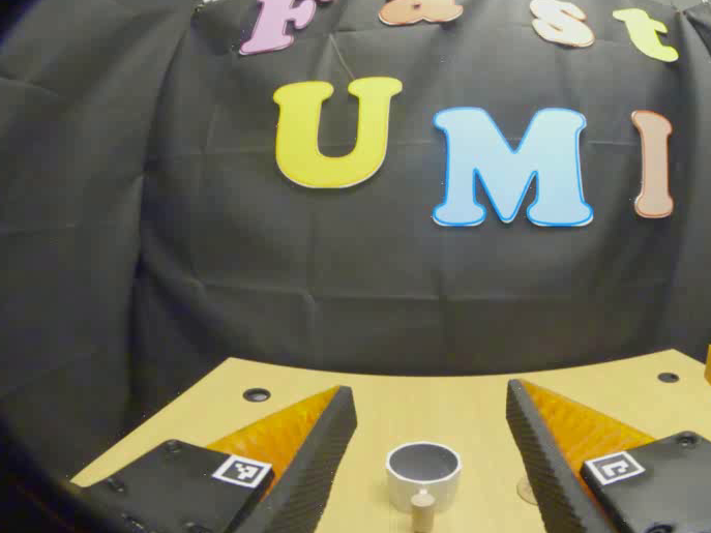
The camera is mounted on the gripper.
Camera-wise, the surface at (479, 90) or the surface at (236, 155), which is closer?
=> the surface at (479, 90)
Which one is closer to the lens, the surface at (409, 313) or the surface at (164, 207), in this image?
=> the surface at (409, 313)
please estimate depth for the surface at (581, 46)
A rough figure will do. Say it as you would aloud.
=> four hundred ninety-four millimetres
i need the depth for the surface at (365, 212)
A rough figure will do. Say it as you would aloud.
=> seven hundred five millimetres
Depth of the surface at (286, 36) from the viewer? A rough figure will do. Say it as you would aloud.
=> six hundred sixty-five millimetres
how far is the surface at (409, 313) from the surface at (236, 155) in real life
A rough figure will do. Say it as you would aloud.
=> five hundred ninety-six millimetres
Estimate how far the surface at (365, 212) lies from the surface at (479, 90) in the physical scene. A rough figure will do. Say it as you would aloud.
=> four hundred four millimetres
